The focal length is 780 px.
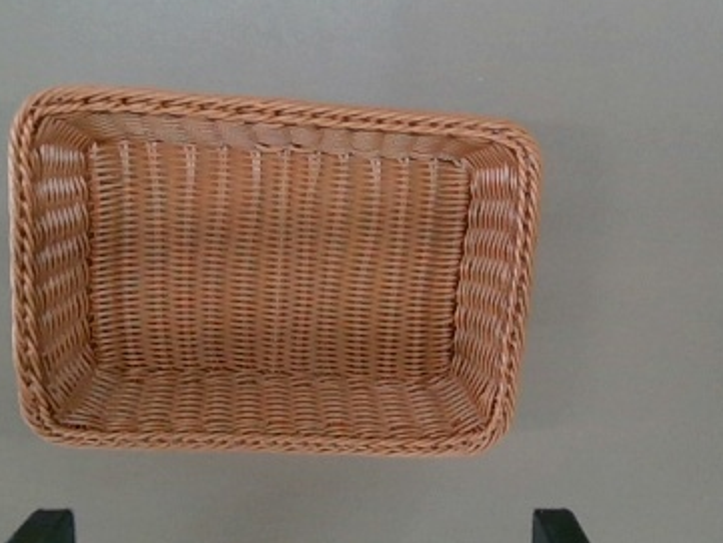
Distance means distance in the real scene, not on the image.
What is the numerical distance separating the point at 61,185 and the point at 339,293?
21.0cm

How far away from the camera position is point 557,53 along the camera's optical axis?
1.831ft

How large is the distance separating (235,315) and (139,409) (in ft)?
0.311

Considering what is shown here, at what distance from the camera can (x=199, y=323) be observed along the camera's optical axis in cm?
57.7

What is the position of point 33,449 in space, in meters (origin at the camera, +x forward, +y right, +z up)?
(0.594, -0.250, -0.135)

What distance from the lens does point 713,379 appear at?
645 mm

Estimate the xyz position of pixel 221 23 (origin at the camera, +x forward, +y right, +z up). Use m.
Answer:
(0.527, -0.097, 0.172)

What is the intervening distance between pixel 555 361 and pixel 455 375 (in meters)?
0.085

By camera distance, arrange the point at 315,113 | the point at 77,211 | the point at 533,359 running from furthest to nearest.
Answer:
the point at 533,359 → the point at 77,211 → the point at 315,113

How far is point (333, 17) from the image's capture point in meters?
0.534

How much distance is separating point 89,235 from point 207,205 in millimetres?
86

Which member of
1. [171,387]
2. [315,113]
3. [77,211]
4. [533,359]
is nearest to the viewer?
[315,113]

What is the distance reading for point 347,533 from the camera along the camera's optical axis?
25.30 inches

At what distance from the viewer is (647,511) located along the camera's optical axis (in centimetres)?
67.0

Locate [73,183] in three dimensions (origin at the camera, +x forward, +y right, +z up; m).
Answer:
(0.526, -0.198, 0.061)

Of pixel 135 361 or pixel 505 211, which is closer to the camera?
pixel 505 211

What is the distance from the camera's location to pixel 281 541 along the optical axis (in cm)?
63.8

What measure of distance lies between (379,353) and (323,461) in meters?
0.101

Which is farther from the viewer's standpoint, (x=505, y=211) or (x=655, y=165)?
(x=655, y=165)

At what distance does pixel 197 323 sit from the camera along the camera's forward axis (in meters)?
0.577

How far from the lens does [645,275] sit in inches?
24.15

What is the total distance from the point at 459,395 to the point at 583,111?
0.233 metres

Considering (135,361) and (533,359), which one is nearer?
(135,361)
